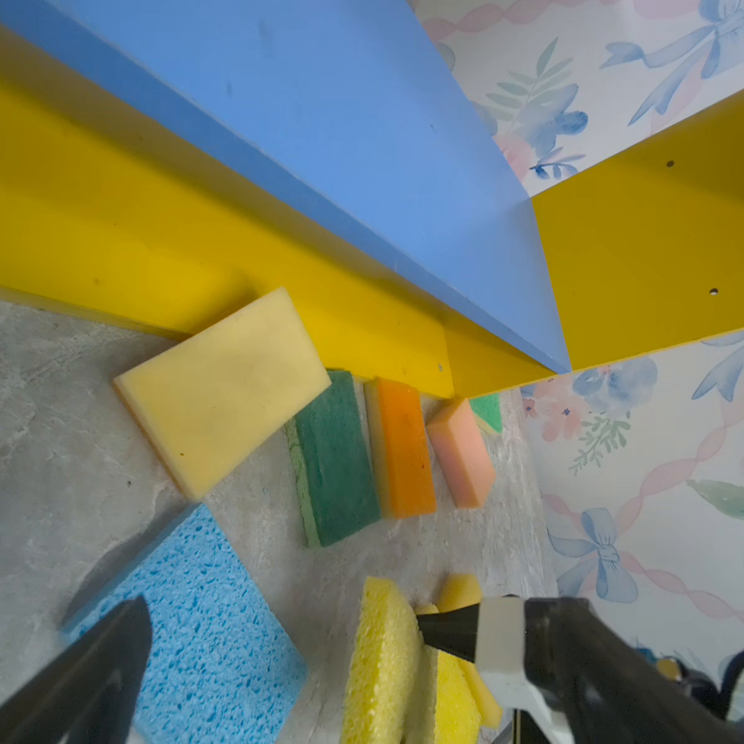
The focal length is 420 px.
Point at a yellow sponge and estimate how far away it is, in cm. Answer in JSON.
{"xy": [219, 391], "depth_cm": 23.5}
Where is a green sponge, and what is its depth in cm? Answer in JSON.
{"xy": [327, 442], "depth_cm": 30.9}
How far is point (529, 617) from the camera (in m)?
0.17
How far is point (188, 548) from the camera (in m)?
0.21
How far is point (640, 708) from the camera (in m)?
0.07
